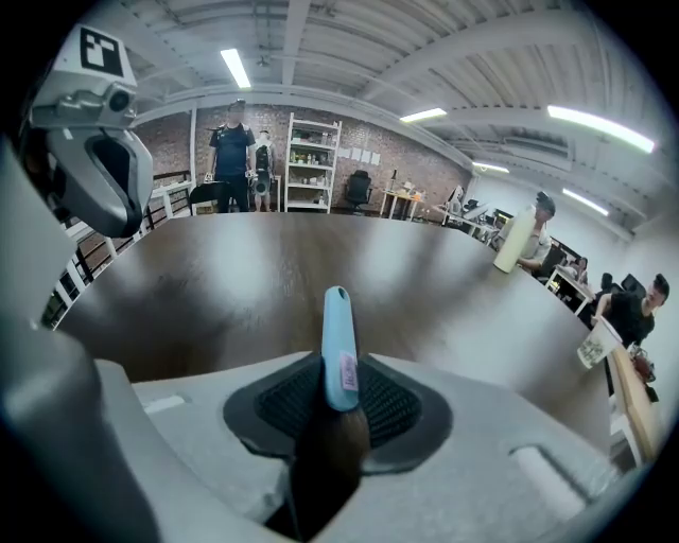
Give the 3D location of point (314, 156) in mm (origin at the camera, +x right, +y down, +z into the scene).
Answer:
(-528, -2343, 2833)

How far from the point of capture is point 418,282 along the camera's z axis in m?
0.239

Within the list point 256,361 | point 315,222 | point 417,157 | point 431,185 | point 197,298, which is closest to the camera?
point 256,361

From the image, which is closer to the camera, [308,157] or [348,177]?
[308,157]

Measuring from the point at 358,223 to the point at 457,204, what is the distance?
6.507 ft

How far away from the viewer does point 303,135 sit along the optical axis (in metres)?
2.480

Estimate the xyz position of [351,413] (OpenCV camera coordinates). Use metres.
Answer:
(0.008, 0.099, 0.091)

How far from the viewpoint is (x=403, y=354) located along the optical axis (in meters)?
0.133

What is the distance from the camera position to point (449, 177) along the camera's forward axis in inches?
178.44

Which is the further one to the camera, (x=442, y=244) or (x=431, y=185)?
(x=431, y=185)

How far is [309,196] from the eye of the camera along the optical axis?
142.87 inches

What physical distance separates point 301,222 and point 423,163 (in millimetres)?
5480

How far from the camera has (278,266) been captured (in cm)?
22.2

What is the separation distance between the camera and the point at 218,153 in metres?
1.272

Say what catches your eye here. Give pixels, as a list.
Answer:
- pale blue handle [341,349]

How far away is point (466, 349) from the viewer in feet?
0.458

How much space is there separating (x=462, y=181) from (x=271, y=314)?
741.2 cm

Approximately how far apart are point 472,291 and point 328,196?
11.771 feet
